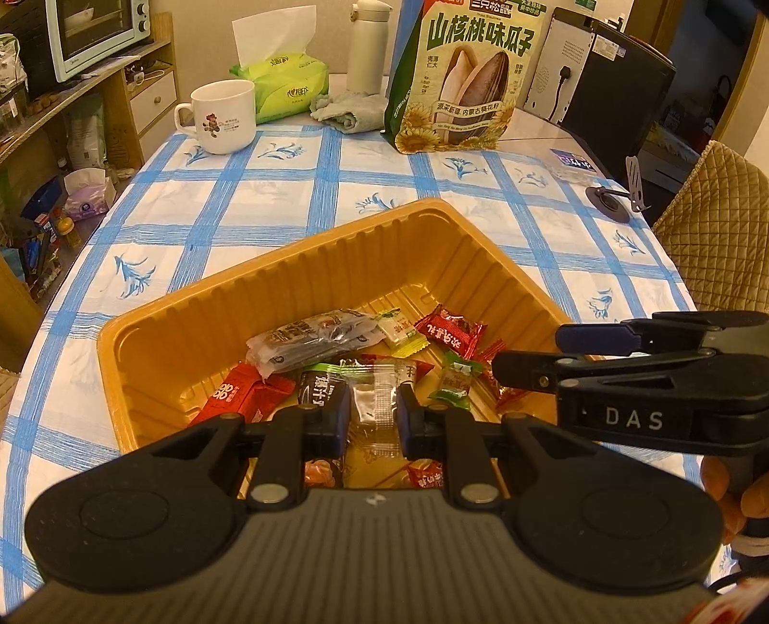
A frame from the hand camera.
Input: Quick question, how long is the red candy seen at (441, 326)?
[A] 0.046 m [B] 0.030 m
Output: [A]
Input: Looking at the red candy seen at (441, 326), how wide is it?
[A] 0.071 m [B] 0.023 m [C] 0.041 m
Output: [B]
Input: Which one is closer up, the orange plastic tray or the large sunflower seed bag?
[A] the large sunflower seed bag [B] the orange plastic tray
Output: [B]
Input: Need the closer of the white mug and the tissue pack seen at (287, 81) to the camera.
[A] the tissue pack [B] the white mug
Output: [B]
